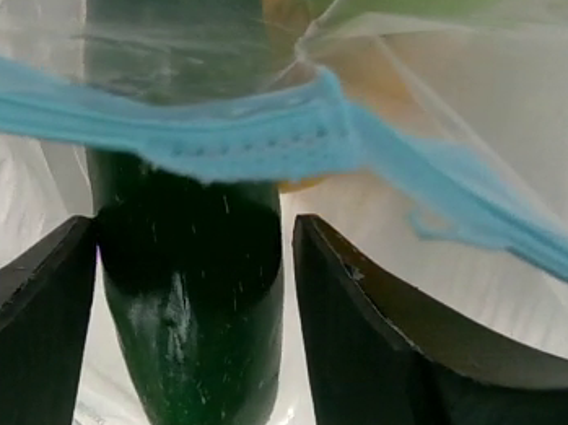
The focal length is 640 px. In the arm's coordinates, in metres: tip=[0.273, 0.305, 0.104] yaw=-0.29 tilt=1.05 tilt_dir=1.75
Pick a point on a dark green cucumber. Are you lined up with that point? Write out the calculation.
Dark green cucumber: at (189, 248)
Where the gripper would land if lowered vertically: (193, 227)
Error right in the image ≈ 0.013 m
Error up in the image ≈ -0.001 m
Image right, in the arm's axes = (cos(yaw), sin(yaw)) = (cos(-0.29), sin(-0.29)) = (0.958, -0.286)
Image up, in the arm's axes = (-sin(yaw), cos(yaw)) = (0.286, 0.958)
Move = error right * image right + error up * image up = 0.013 * (0.958, -0.286) + (-0.001) * (0.286, 0.958) = (0.012, -0.005) m
Goal = tip + move = (0.273, 0.305) + (0.012, -0.005) = (0.285, 0.300) m
Distance to move = sqrt(0.012^2 + (-0.005)^2) = 0.013 m
Lined up (within 0.02 m)? 0.013 < 0.02, so yes
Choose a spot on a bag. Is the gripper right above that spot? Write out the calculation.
Bag: at (432, 69)
Where the gripper would land if lowered vertically: (193, 227)
Error right in the image ≈ 0.026 m
Error up in the image ≈ 0.044 m
Image right, in the arm's axes = (cos(yaw), sin(yaw)) = (cos(-0.29), sin(-0.29)) = (0.958, -0.286)
Image up, in the arm's axes = (-sin(yaw), cos(yaw)) = (0.286, 0.958)
Move = error right * image right + error up * image up = 0.026 * (0.958, -0.286) + 0.044 * (0.286, 0.958) = (0.037, 0.035) m
Goal = tip + move = (0.273, 0.305) + (0.037, 0.035) = (0.310, 0.340) m
Distance to move = sqrt(0.037^2 + 0.035^2) = 0.051 m
Lined up (within 0.02 m)? 0.051 >= 0.02, so no
